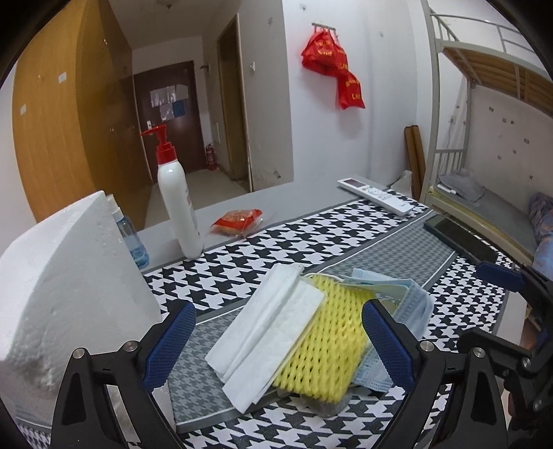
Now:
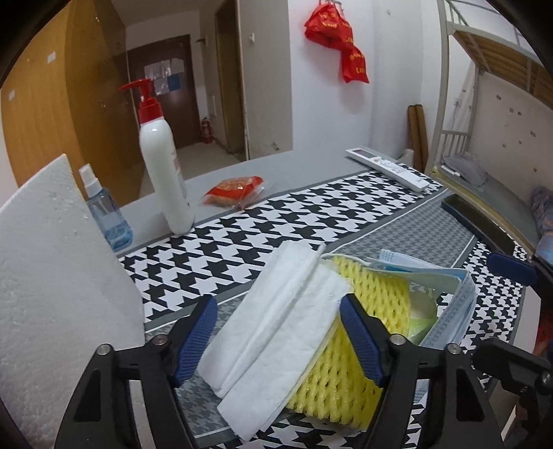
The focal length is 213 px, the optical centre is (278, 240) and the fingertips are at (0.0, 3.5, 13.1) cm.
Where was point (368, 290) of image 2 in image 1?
[339, 300]
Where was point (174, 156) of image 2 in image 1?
[187, 193]
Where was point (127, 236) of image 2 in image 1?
[144, 258]
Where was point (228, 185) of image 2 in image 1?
[232, 217]
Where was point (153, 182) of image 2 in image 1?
[169, 214]
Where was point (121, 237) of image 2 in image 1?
[139, 259]
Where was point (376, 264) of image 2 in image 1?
[348, 280]
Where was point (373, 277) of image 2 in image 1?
[345, 290]
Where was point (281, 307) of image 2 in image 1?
[271, 312]
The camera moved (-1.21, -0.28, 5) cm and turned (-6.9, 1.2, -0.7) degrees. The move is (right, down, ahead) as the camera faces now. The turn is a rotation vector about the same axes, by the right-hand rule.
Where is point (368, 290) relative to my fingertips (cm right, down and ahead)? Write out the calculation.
Match in image 1: (339, 300)
Lens distortion: too large to triangulate
Depth ≈ 13.7 cm
Right of the camera ≈ 6.3 cm
Down from the camera ≈ 3.5 cm
Offset = (right, down, depth) − fingertips = (6.3, 3.5, 13.7) − (0.0, 3.5, 13.1) = (6.3, 0.0, 0.6) cm
Would closing now pinch that exact spot? no
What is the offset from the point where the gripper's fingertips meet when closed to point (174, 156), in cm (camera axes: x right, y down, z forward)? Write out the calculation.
Match in image 1: (187, 193)
Lens distortion: too large to triangulate
Depth ≈ 20.6 cm
Right of the camera ≈ -11.6 cm
Down from the camera ≈ -9.4 cm
Offset = (right, down, depth) − fingertips = (-11.6, -9.4, 20.6) − (0.0, 3.5, 13.1) = (-11.6, -12.9, 7.5) cm
Would closing now pinch that exact spot? no
